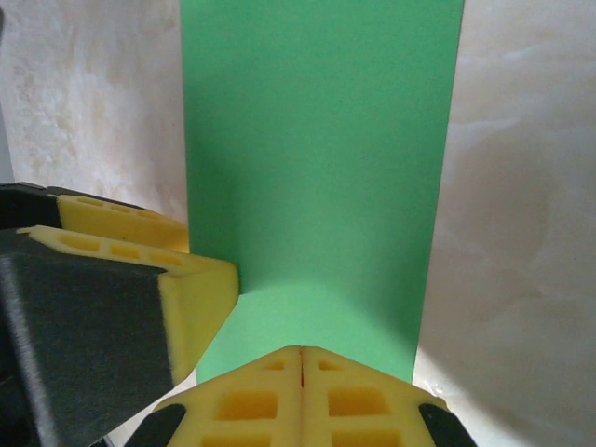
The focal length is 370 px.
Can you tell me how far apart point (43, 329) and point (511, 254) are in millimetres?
107

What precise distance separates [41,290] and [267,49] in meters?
0.092

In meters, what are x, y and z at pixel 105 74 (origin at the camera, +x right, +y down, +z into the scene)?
(-0.113, -0.089, 0.213)

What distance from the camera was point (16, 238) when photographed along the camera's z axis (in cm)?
9.0

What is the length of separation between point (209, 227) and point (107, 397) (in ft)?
0.248

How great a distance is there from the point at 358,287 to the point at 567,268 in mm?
51

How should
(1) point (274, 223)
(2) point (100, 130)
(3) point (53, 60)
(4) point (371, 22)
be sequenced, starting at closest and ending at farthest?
(4) point (371, 22) < (1) point (274, 223) < (2) point (100, 130) < (3) point (53, 60)

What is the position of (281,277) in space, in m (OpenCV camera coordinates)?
(-0.006, 0.018, 0.130)

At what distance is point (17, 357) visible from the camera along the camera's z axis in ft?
0.282

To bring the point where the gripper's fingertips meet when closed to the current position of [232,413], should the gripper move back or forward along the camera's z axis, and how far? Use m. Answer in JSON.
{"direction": "back", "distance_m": 0.022}

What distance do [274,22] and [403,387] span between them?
0.106 meters

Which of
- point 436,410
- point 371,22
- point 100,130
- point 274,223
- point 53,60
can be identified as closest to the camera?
point 436,410

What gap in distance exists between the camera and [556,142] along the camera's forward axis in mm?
67

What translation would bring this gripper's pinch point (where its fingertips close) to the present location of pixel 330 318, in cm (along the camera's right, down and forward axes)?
(1.0, -0.6, 2.4)

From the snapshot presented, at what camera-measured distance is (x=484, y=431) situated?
0.087 metres

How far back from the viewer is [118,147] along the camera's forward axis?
21.7cm

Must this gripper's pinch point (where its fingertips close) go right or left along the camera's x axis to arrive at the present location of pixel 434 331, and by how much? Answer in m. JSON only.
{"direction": "right", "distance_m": 0.034}

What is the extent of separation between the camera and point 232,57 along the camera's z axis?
129 millimetres

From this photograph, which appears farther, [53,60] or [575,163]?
[53,60]

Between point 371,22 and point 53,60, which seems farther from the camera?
point 53,60

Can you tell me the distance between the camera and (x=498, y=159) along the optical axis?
0.075m

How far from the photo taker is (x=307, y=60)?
10.5cm

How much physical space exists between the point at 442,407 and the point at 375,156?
0.059 meters

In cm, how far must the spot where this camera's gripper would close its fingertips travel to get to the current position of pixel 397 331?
2.8

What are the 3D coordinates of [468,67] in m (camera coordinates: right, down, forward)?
(0.036, -0.033, 0.076)

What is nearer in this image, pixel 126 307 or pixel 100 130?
pixel 126 307

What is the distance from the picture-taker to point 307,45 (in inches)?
4.11
